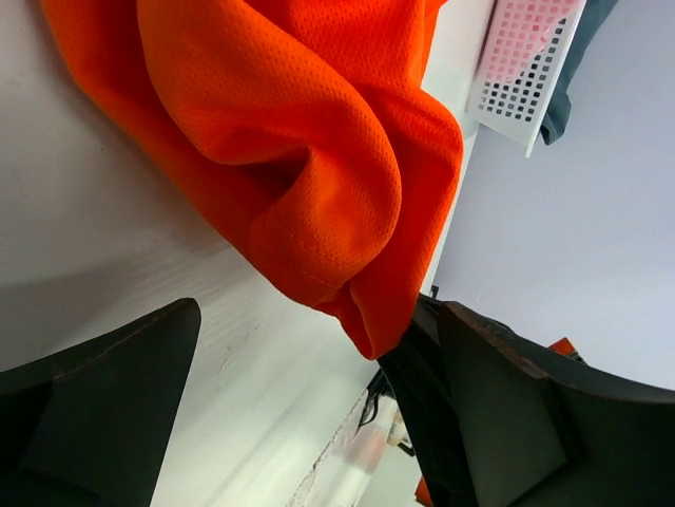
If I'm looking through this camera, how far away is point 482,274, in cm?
92.7 cm

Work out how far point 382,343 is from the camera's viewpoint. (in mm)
138 mm

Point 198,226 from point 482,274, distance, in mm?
852 mm

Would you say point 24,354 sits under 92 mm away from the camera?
no

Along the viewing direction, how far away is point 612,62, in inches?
27.5 in

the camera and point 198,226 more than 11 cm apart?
yes

